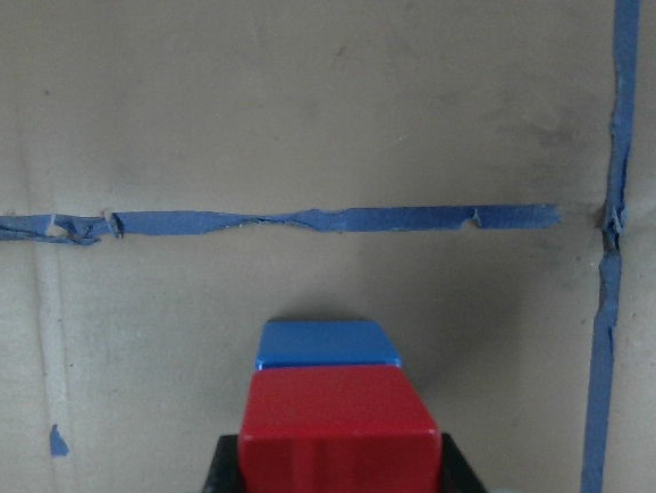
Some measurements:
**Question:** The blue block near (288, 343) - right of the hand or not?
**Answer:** no

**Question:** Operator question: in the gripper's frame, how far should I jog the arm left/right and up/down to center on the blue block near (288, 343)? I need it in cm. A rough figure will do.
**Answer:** 1 cm to the left, 3 cm up

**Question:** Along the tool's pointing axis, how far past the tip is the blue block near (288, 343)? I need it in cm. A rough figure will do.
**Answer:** 4 cm

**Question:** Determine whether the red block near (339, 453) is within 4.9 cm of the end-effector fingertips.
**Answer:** yes

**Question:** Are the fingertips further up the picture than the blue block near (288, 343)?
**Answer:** no

